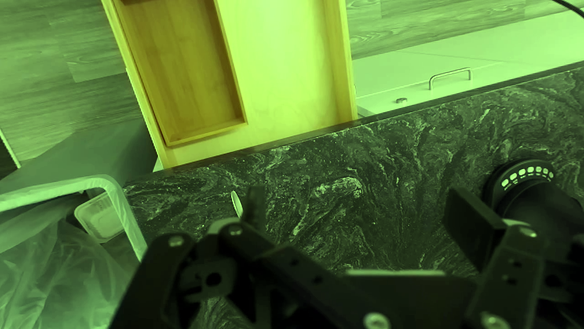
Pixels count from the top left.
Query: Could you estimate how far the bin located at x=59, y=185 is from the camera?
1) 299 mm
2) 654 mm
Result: 2
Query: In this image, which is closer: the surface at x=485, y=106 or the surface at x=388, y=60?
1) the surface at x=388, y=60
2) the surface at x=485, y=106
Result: 2
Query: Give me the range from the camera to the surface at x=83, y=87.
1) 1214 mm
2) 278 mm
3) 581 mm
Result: 1
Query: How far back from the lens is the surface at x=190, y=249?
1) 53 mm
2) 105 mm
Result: 2
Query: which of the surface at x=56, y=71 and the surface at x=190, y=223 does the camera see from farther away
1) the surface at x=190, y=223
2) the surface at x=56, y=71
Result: 2
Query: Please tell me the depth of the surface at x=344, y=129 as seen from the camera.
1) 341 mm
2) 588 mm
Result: 2
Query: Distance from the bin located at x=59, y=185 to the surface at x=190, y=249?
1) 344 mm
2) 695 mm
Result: 2
